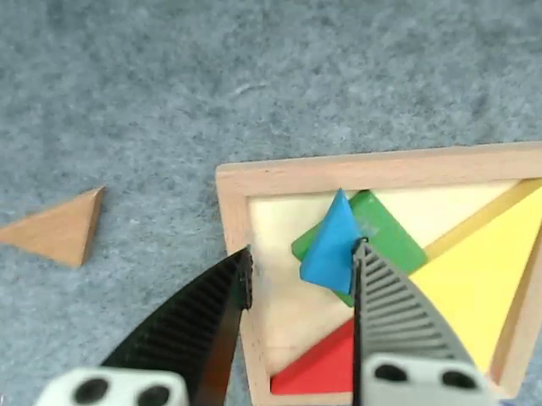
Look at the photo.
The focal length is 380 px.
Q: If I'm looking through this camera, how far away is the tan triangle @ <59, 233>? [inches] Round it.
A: About 5 inches.
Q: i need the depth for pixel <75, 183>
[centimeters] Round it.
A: About 14 centimeters.
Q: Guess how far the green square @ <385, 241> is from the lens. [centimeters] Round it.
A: About 14 centimeters.
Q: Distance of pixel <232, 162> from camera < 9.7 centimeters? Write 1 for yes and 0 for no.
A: 0
